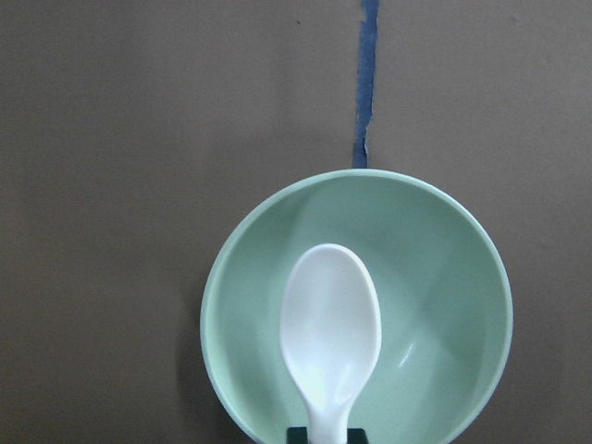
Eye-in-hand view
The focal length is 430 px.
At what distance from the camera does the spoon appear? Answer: 16.2 cm
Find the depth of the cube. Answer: The camera can't see the cube from here.
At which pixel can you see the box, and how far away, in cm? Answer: I don't see the box anywhere in the frame.
